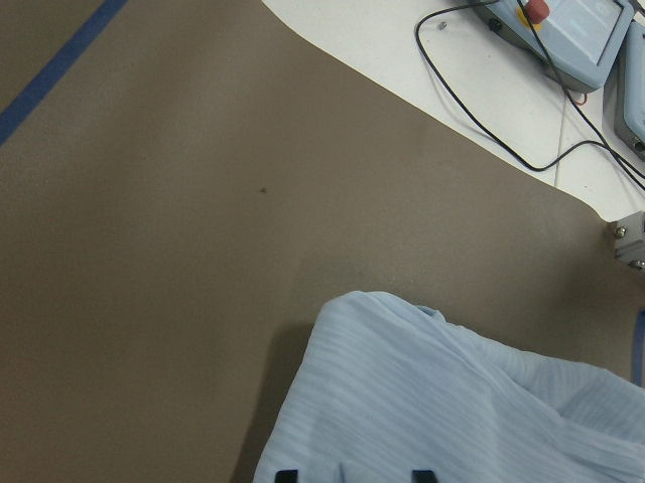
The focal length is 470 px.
Say the depth of the spot at column 137, row 380. 20.1 cm
How far is the spot at column 425, row 238 from where the picture was taken? 28.9 cm
Which sits further from the lens, the spot at column 549, row 201 or the spot at column 178, row 102? the spot at column 549, row 201
How much distance separates the camera from the spot at column 314, row 233? 26.0 cm
How far is the spot at column 563, row 323 from where the picture was taken? 30.8 cm
How far does the camera sit from the spot at column 134, row 432? 19.4 cm
